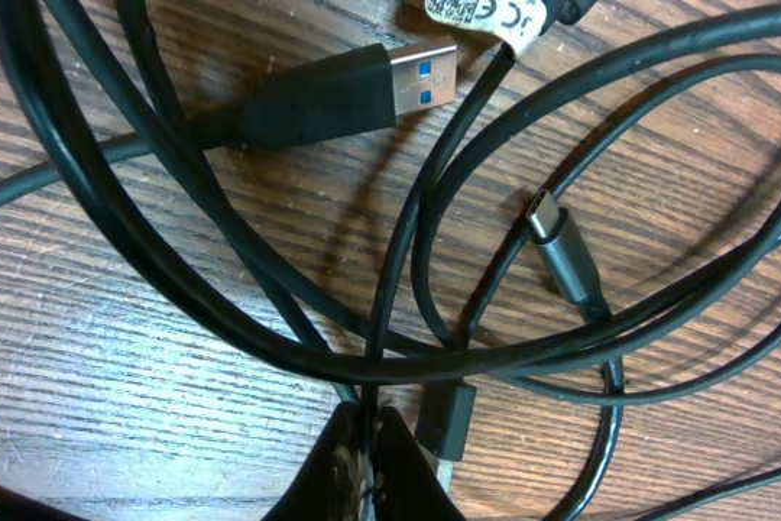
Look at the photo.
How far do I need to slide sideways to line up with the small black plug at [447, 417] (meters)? 0.02 m to the right
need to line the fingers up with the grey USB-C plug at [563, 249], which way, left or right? right
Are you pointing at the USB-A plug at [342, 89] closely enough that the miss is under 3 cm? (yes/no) no
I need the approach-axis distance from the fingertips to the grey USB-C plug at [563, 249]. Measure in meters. 0.02 m
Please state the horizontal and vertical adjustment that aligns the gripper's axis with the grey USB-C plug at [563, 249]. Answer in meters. 0.04 m to the right and 0.03 m up
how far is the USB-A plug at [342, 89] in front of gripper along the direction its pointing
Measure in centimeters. 2 cm
